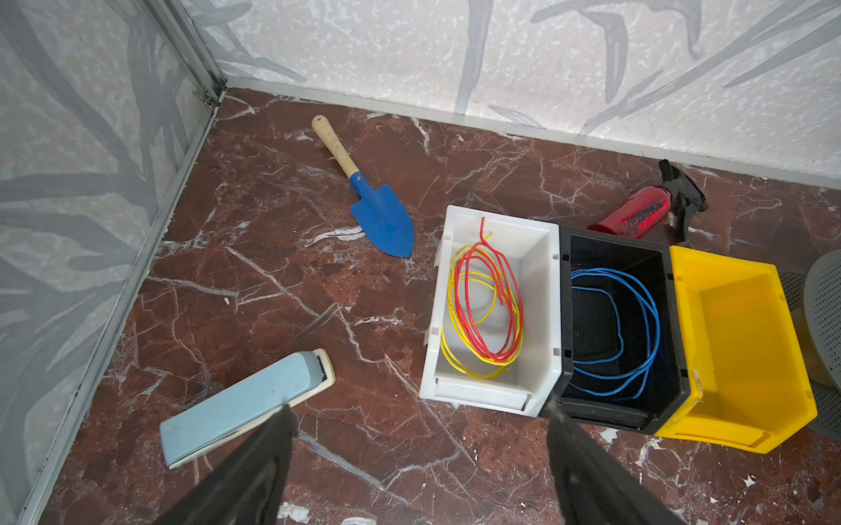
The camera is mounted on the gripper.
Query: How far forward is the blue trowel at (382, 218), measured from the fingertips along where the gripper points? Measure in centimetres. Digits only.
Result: 30.0
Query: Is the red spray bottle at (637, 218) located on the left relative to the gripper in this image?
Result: no
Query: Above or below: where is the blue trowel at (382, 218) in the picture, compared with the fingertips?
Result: above
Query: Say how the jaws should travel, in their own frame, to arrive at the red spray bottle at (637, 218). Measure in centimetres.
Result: 27.3 to the right, then 3.0 down, then 28.1 forward
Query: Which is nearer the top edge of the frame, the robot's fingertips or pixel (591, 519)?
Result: the robot's fingertips
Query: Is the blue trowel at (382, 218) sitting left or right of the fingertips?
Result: left
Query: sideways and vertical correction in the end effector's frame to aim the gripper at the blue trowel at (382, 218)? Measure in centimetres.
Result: 4.2 to the left, then 3.5 down
